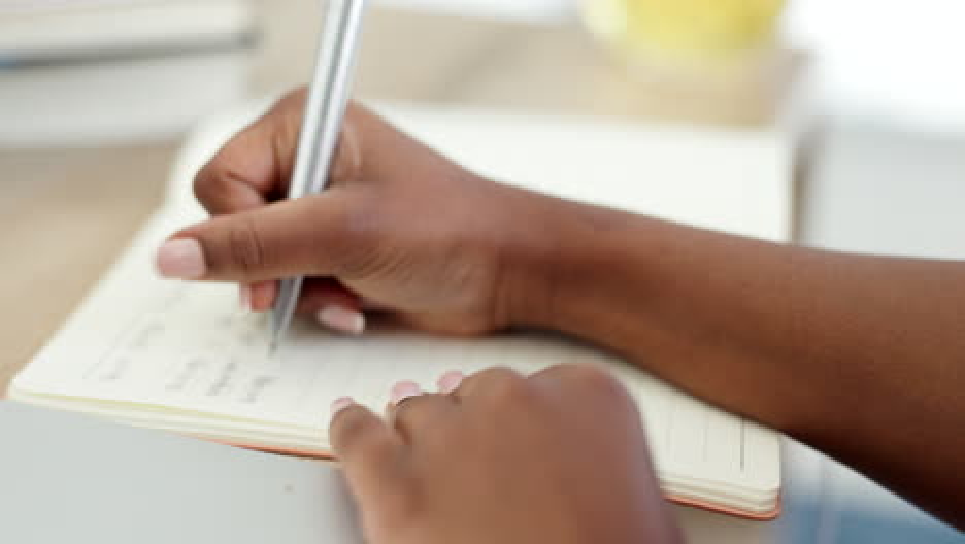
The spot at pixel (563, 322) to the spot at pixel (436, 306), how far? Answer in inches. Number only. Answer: 1.7
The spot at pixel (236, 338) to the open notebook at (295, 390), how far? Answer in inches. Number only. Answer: 1.6
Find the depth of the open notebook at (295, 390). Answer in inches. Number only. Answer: 20.9
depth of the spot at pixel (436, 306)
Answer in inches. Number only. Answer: 22.3
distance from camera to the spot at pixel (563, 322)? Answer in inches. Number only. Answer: 22.4
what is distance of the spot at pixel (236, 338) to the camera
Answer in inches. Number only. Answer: 22.1
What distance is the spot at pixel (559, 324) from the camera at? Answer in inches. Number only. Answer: 22.5
